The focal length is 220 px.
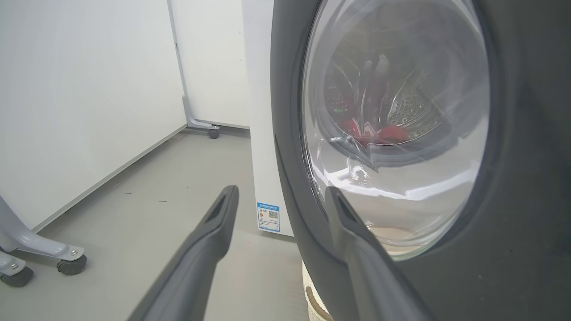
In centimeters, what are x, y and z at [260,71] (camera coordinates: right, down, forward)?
(-4.3, -15.2, 39.6)

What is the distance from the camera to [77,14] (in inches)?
25.17

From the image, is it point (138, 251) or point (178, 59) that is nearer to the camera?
point (138, 251)

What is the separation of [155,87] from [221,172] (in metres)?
0.493

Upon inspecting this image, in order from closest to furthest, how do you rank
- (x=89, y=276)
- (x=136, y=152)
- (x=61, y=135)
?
(x=89, y=276) < (x=61, y=135) < (x=136, y=152)

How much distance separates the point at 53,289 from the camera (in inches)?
18.96

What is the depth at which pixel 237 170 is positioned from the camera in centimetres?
91.0

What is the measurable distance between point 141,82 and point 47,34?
32.8cm

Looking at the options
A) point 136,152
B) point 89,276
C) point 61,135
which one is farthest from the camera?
point 136,152

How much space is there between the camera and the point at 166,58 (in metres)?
0.977

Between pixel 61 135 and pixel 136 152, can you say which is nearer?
pixel 61 135

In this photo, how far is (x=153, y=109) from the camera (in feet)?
3.214

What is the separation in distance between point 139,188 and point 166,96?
0.459 m

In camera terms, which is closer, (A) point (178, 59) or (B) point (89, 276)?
(B) point (89, 276)

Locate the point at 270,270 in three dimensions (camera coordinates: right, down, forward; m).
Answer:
(-0.033, 0.285, 0.543)

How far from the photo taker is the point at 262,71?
39.5cm

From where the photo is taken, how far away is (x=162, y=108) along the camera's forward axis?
1.023m

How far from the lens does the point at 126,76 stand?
829 millimetres

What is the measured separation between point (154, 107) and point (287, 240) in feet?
2.733

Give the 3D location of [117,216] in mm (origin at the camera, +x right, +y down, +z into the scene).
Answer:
(-531, 193, 690)

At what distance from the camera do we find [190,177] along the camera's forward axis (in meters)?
0.863

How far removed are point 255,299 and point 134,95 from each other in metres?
0.879

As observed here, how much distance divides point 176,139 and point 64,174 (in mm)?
490
